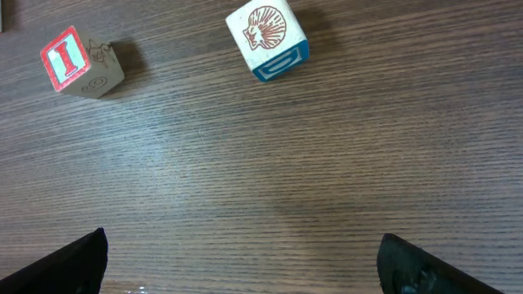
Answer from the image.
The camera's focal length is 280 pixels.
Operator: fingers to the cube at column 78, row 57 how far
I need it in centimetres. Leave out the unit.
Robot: 14.5
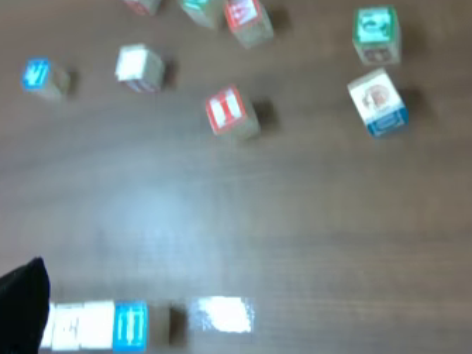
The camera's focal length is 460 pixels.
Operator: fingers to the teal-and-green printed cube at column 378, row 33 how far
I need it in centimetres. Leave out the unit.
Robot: 27.7
